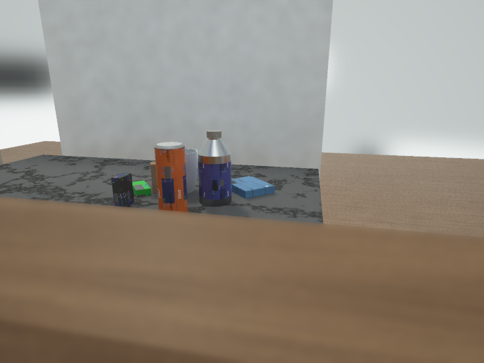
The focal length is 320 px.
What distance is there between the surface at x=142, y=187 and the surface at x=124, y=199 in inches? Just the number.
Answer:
3
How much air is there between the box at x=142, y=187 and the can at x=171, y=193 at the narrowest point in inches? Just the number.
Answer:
4
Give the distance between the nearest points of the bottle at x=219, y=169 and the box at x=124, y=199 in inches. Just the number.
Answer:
5
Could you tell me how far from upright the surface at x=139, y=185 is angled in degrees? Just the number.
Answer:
90
